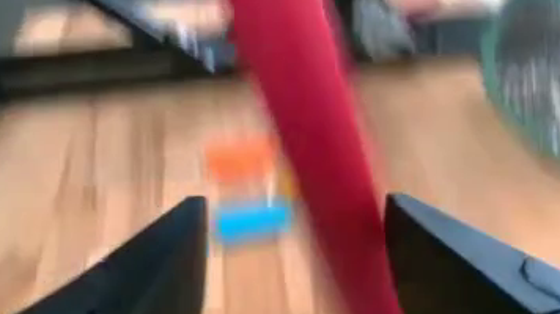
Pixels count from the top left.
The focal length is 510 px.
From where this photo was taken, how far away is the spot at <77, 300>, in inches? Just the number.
2.5
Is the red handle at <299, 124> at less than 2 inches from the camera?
nope
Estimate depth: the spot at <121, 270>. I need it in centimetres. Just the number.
7.1
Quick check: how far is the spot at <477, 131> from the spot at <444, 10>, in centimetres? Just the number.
19.7
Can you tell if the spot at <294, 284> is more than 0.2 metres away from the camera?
yep
